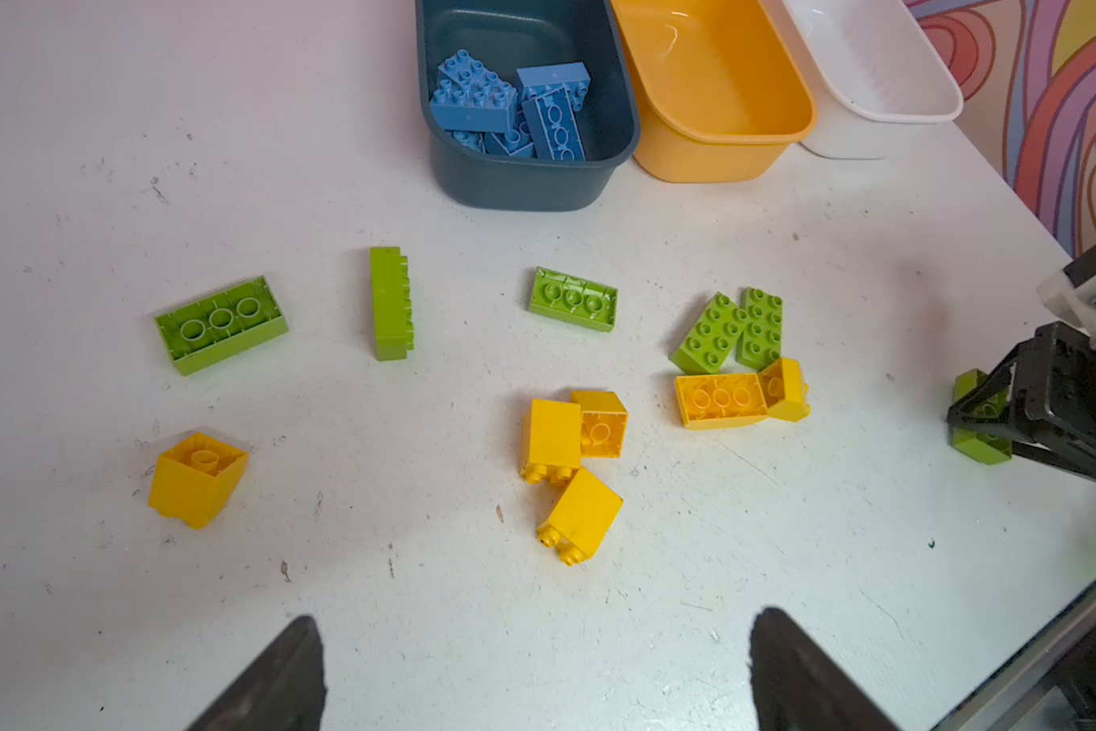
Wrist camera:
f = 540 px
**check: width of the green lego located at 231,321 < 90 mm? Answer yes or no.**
yes

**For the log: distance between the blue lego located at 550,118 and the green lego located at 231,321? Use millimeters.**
270 mm

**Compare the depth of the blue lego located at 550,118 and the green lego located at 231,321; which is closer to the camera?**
the green lego

